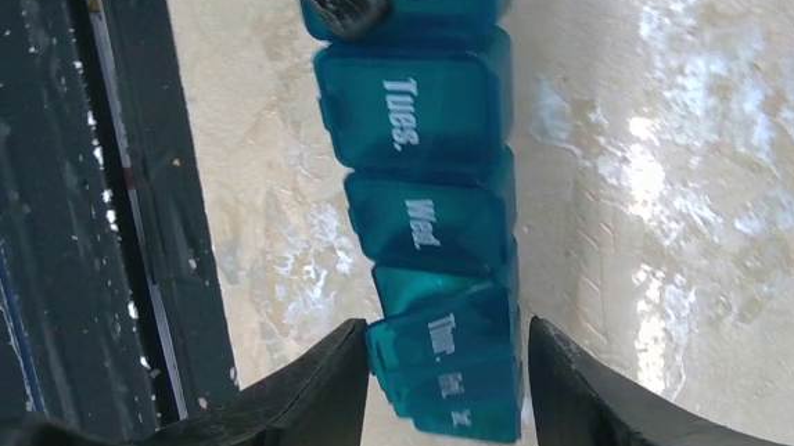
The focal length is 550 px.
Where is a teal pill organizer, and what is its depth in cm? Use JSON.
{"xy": [413, 114], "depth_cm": 11.4}
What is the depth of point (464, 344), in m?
0.152
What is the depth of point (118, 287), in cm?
23.4
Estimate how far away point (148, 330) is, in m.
0.239
